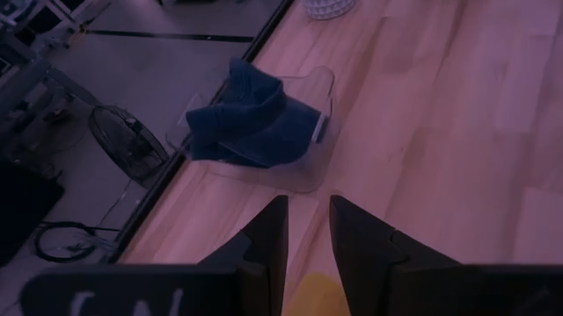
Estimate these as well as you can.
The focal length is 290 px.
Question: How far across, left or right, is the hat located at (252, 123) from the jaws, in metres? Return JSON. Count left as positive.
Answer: {"left_m": 0.054}

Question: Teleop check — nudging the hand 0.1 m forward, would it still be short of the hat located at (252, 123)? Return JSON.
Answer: {"estimate": true}

